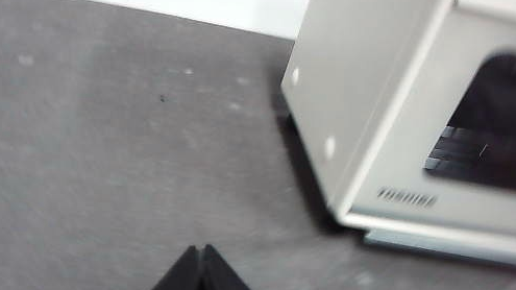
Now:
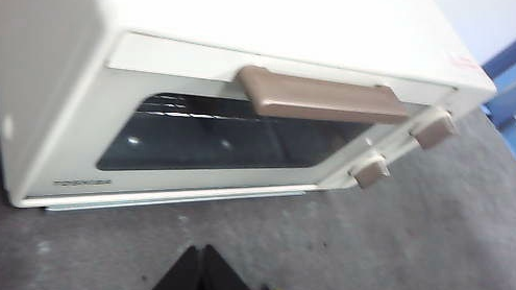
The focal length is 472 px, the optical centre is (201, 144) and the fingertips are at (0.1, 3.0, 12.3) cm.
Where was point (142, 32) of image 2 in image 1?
out of view
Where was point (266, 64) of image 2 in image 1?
out of view
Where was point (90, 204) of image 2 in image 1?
[410, 237]
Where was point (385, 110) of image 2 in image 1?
out of view
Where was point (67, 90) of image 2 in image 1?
[413, 47]
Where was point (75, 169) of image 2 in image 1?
[404, 171]
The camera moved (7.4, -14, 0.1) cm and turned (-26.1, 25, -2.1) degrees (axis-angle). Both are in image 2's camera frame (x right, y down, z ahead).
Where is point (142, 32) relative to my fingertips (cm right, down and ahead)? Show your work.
In image 1: out of view, so can't triangulate
Depth by eye ≈ 20.7 cm
Right of the camera = (x − centre x) × depth ÷ focal length = (142 − 201) × 20.7 ÷ 472 = -2.6 cm
Down from the camera = (y − centre y) × depth ÷ focal length = (32 − 144) × 20.7 ÷ 472 = -4.9 cm
From the fingertips = (right, down, depth) − fingertips = (-2.6, -4.9, 20.7) − (0.1, 3.0, 12.3) = (-2.7, -7.9, 8.4) cm
Between the fingers? no
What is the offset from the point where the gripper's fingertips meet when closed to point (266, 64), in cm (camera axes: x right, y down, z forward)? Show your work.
In image 1: out of view, so can't triangulate
Depth by eye ≈ 25.6 cm
Right of the camera = (x − centre x) × depth ÷ focal length = (266 − 201) × 25.6 ÷ 472 = 3.5 cm
Down from the camera = (y − centre y) × depth ÷ focal length = (64 − 144) × 25.6 ÷ 472 = -4.3 cm
From the fingertips = (right, down, depth) − fingertips = (3.5, -4.3, 25.6) − (0.1, 3.0, 12.3) = (3.4, -7.3, 13.3) cm
Between the fingers? no
